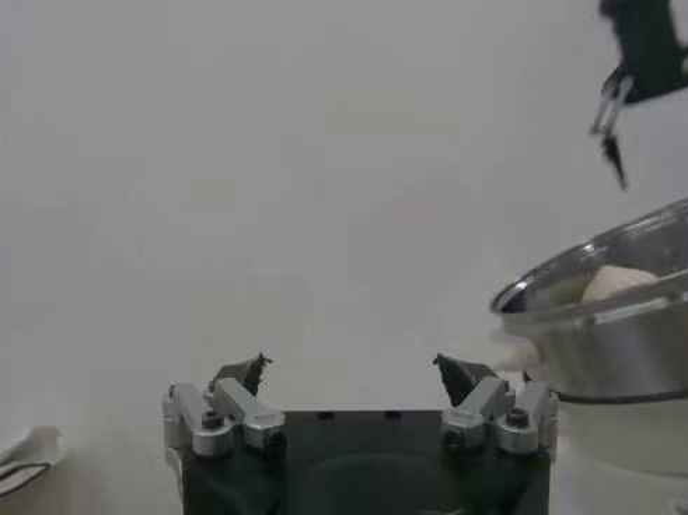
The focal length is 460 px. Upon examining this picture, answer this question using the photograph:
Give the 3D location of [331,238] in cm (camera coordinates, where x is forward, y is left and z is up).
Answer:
(68.9, 2.0, 2.8)

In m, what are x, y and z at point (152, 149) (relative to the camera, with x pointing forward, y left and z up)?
(0.681, 0.289, 0.163)

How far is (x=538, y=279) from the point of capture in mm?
499

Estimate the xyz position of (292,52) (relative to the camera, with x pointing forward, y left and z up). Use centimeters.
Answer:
(67.7, 7.7, 30.2)

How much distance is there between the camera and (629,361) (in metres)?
0.301

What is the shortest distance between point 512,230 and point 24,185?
75.0 cm

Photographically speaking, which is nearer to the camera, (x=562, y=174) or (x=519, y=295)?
(x=519, y=295)

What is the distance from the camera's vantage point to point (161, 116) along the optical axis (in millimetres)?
679

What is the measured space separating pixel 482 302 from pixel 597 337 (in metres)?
0.391

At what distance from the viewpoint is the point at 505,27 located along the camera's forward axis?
68.3 centimetres

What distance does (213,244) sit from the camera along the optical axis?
68.7 cm

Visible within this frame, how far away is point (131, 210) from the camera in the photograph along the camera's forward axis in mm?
685

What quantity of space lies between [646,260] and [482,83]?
348mm

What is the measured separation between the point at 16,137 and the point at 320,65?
479mm

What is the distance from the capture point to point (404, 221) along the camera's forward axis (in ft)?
2.268

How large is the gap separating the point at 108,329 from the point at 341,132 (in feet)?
1.518

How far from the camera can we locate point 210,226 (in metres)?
0.686

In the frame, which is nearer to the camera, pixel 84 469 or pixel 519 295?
pixel 519 295

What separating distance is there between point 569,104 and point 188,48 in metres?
0.577

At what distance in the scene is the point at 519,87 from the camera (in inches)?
27.47

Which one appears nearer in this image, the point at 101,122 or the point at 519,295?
the point at 519,295
